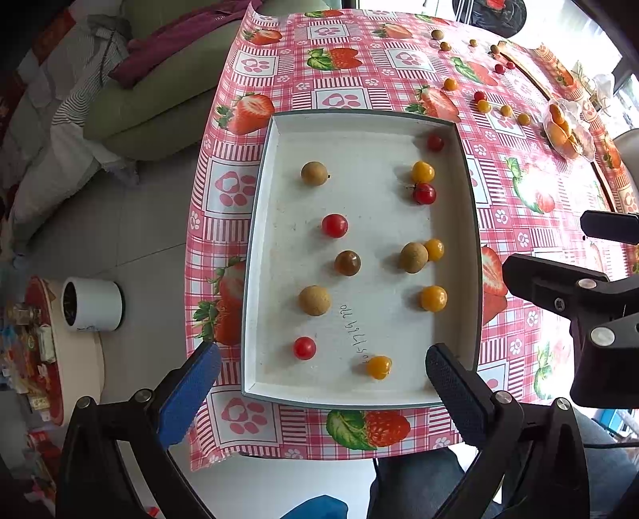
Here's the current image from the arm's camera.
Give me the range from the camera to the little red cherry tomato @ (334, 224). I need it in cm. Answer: roughly 22.0cm
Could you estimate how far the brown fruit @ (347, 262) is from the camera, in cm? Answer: roughly 21.2cm
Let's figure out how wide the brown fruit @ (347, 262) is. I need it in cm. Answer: roughly 2.3cm
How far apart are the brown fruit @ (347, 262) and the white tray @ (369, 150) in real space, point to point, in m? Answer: roughly 0.137m
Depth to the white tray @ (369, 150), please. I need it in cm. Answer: roughly 24.9cm
